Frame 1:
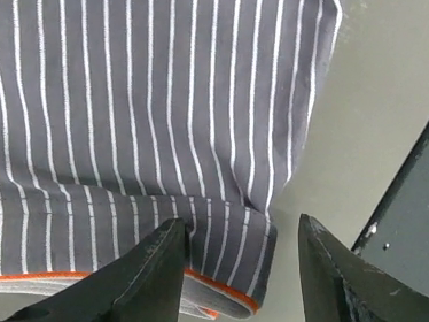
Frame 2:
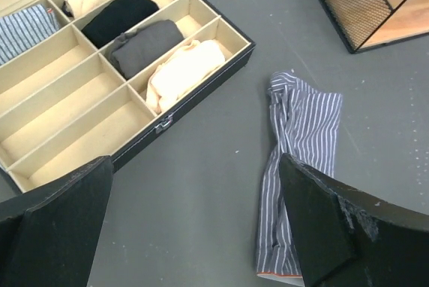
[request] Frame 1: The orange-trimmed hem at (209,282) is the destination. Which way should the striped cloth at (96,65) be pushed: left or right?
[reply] right
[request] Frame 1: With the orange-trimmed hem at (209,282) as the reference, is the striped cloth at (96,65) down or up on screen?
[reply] up
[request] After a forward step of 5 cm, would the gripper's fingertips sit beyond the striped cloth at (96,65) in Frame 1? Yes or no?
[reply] Yes.
